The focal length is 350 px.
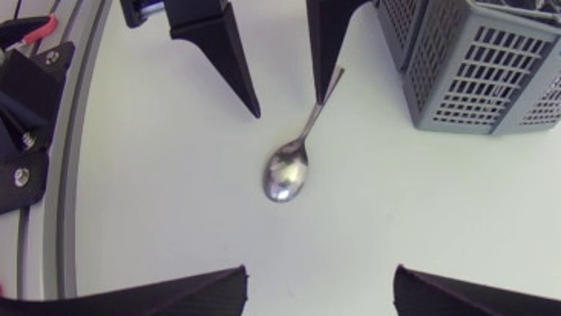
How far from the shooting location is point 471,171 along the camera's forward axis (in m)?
0.229

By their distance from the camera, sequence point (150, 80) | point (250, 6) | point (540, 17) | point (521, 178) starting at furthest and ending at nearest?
point (250, 6) → point (150, 80) → point (521, 178) → point (540, 17)

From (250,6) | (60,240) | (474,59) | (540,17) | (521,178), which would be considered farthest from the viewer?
(250,6)

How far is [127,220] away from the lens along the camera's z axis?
0.224m

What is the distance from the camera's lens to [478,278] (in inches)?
7.42

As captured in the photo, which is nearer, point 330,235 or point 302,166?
point 330,235

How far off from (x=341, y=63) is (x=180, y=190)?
0.550 ft

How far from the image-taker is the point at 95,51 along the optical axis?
0.314m

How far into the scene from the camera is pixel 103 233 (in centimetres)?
21.9

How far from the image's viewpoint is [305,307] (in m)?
0.189

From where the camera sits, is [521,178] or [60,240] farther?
[521,178]

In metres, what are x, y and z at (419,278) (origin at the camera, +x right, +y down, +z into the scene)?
(0.038, 0.033, 0.088)

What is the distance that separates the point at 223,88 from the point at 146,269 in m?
0.152

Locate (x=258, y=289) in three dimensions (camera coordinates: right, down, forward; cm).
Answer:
(-1.4, 7.7, 19.7)

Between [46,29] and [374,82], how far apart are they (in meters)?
0.330

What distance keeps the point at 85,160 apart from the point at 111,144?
0.026 m

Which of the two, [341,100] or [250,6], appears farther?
[250,6]

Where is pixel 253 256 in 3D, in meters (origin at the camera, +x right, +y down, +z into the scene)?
(-0.017, 0.060, 0.207)

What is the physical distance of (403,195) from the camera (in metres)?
0.223

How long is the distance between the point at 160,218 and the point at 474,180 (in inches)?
8.80

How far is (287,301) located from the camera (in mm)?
192

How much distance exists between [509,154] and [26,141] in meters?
0.369

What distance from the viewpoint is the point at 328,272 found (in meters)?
0.199
